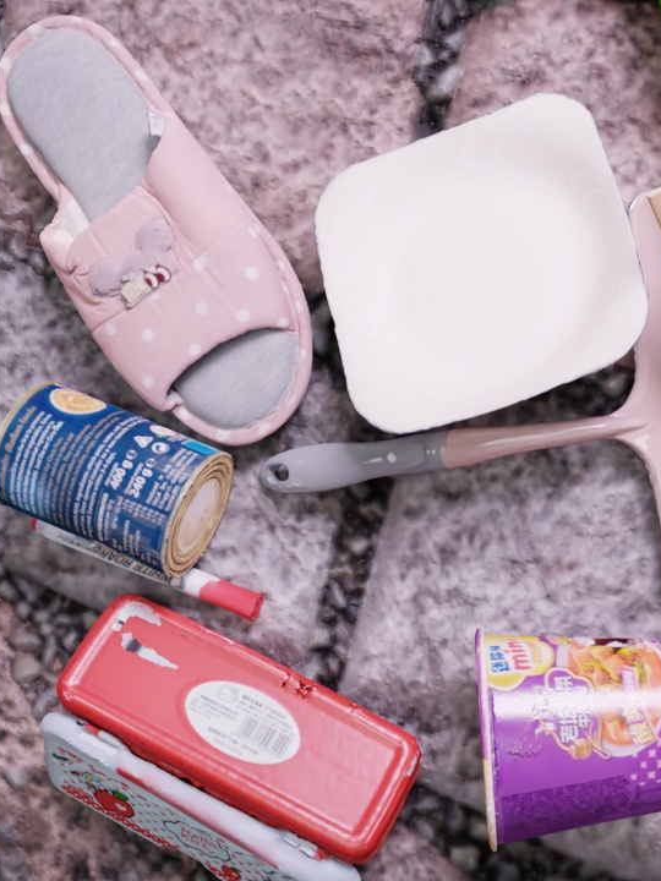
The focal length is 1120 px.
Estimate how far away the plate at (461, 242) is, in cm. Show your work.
Opposite edges: (334, 328), (629, 220)
Actual size ≈ 16.6 cm
Size in the image = √((629 − 334)² + (328 − 220)²) = 314 px
Distance from the camera = focal length × actual size ÷ size in the image = 1120 × 16.6 ÷ 314 = 59.2 cm
